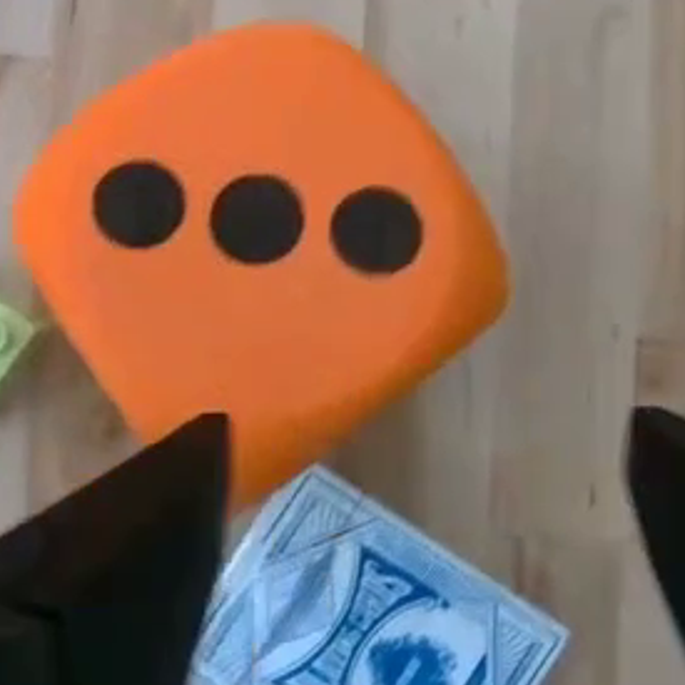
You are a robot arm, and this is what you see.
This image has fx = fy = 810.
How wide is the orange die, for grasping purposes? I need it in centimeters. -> 7.6 centimetres
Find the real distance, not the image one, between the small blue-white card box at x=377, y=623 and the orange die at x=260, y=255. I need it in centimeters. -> 12.6 centimetres
